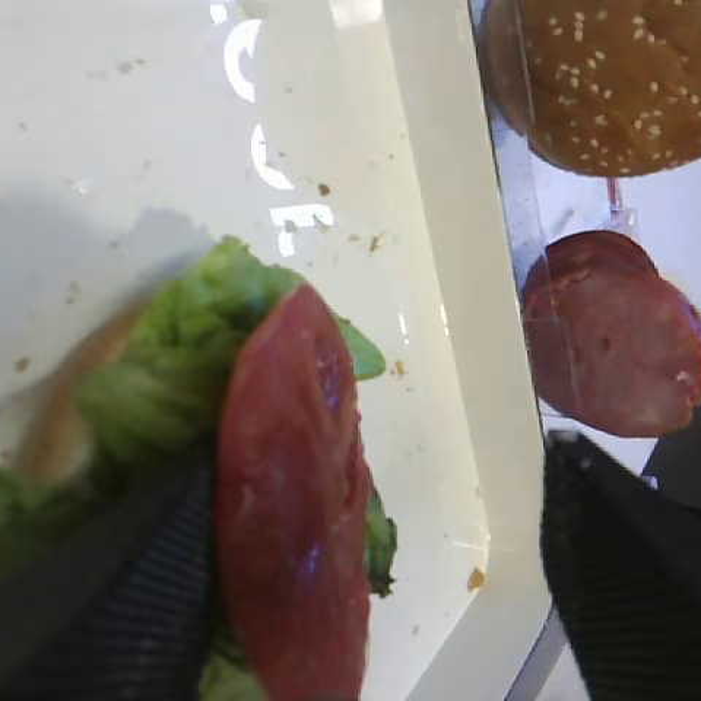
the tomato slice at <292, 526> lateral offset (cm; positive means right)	-1.6
